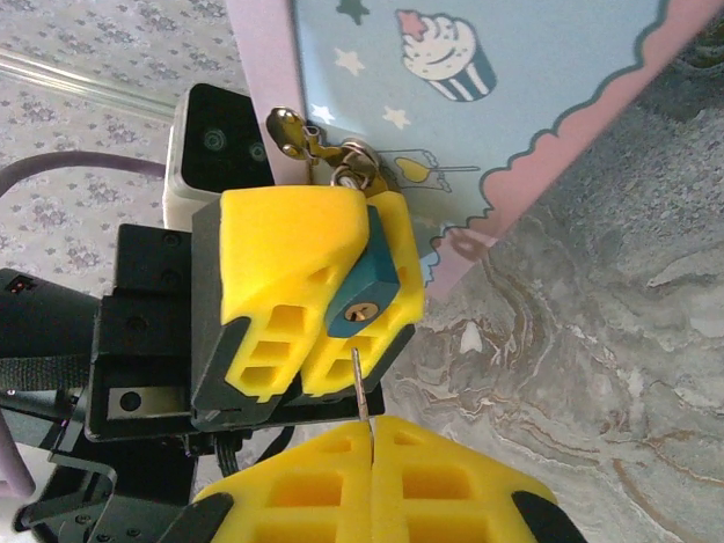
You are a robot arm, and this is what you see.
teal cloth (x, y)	not in view
the marbled worktop located at 597,378 distance from lens	162 mm
farther from lens, the surface at 342,462 or the keyhole	the keyhole
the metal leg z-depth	not found
the shackle distance to camera	108 mm
padlock position in the image	375,278
the surface at 637,306 depth from viewpoint	153 mm
